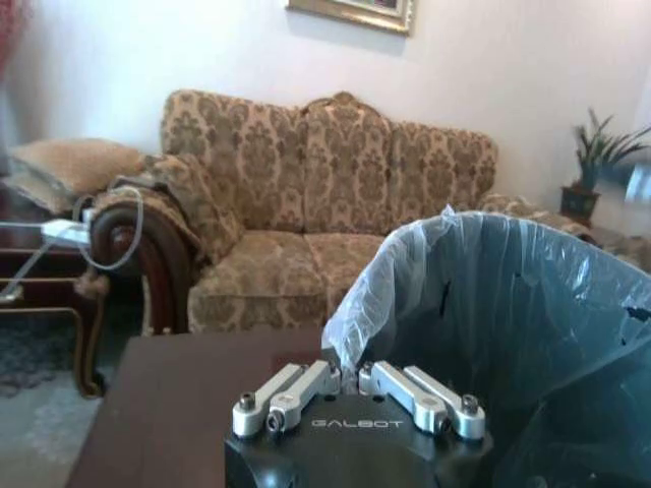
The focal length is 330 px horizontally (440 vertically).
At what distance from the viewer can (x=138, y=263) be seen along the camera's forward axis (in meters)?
1.20

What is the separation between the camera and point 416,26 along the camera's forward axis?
7.223ft

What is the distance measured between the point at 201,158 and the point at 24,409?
3.527 feet

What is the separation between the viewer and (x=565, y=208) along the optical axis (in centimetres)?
261.2

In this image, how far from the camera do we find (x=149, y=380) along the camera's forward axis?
2.419 ft

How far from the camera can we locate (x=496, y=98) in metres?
2.46

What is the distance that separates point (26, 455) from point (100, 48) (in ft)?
4.94

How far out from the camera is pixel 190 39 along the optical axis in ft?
6.18

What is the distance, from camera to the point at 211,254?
1.36 meters

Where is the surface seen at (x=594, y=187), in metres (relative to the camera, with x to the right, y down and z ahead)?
(1.934, -0.317, 2.387)

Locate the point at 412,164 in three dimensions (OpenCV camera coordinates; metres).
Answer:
(0.517, -0.379, 2.045)

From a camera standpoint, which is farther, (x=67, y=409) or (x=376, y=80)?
(x=376, y=80)

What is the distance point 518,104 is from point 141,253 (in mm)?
2645

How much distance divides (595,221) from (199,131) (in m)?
3.19

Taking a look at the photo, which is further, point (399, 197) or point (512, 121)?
point (512, 121)

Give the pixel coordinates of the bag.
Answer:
[488,305]

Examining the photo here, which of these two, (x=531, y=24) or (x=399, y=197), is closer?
(x=399, y=197)

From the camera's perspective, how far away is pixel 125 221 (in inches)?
46.13
